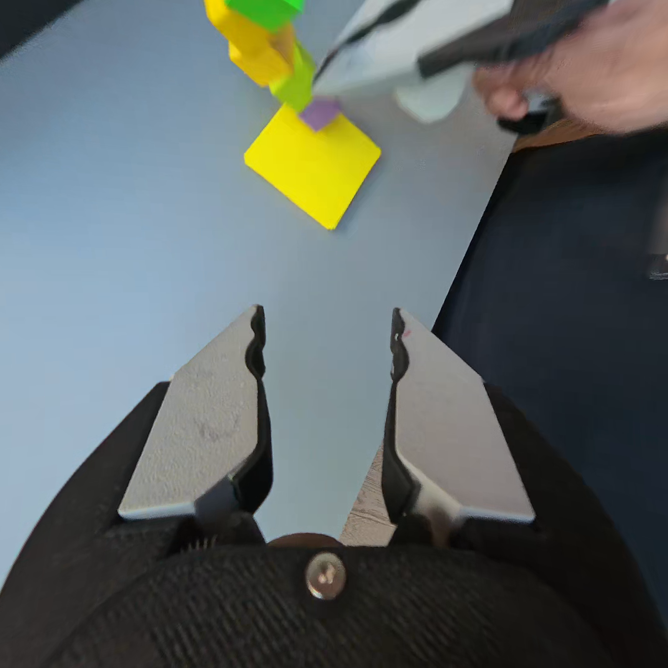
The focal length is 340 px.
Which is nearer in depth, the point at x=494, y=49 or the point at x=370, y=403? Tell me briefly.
That would be the point at x=494, y=49.
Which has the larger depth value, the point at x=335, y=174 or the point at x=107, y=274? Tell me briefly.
The point at x=335, y=174 sits farther back.
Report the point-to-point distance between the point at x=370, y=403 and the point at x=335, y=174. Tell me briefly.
About 18.9cm apart.
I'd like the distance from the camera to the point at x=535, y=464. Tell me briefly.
The depth is 7.0cm.
